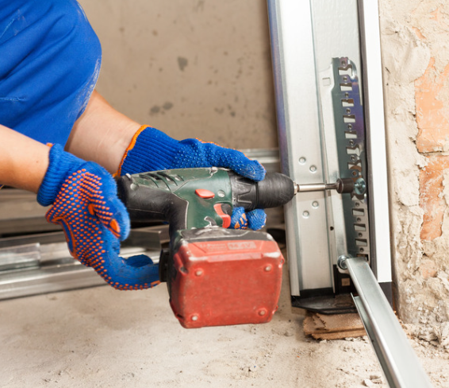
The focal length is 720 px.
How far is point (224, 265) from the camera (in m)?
0.739
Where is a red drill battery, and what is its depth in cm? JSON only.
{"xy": [224, 277], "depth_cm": 74.3}
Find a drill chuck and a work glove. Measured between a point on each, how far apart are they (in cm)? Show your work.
Drill chuck: at (261, 191), depth ≈ 92.2 cm
Work glove: at (188, 157), depth ≈ 94.2 cm
Offset across the image ≈ 10.5 cm
Depth offset = 94.2 - 92.2 = 2.0 cm
Total distance = √(offset across the image² + depth offset²) = √(10.5² + 2.0²) = 10.7 cm
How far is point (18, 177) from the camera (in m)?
0.817
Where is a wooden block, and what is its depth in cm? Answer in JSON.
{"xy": [333, 326], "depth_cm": 97.9}
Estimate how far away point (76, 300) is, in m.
1.196
